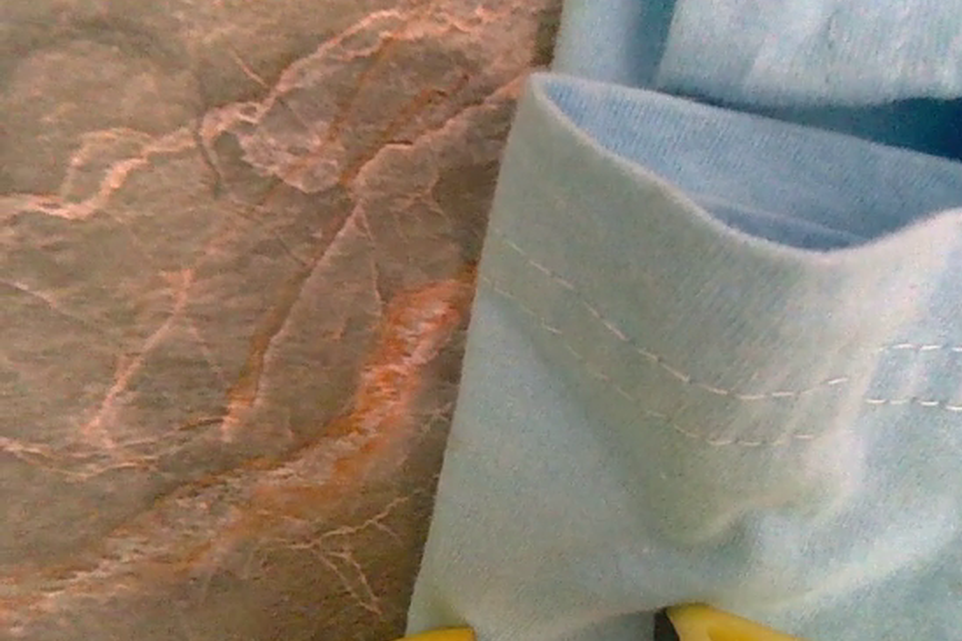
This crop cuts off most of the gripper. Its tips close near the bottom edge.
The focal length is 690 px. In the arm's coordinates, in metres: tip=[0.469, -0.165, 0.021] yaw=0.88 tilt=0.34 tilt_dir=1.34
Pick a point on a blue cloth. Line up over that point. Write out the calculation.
Blue cloth: at (794, 371)
Spot straight below the gripper: (561, 638)
Error right in the picture ≈ 0.026 m
Error up in the picture ≈ 0.038 m
Picture right, in the arm's axes = (cos(yaw), sin(yaw)) = (cos(0.88), sin(0.88)) = (0.637, 0.771)
Picture up, in the arm's axes = (-sin(yaw), cos(yaw)) = (-0.771, 0.637)
Move = error right × picture right + error up × picture up = 0.026 × (0.637, 0.771) + 0.038 × (-0.771, 0.637) = (-0.013, 0.044) m
Goal = tip + move = (0.469, -0.165) + (-0.013, 0.044) = (0.456, -0.121) m
Distance to move = √((-0.013)² + 0.044²) = 0.046 m
Lined up to begin with (within 0.02 m)? 0.046 ≥ 0.02, so no
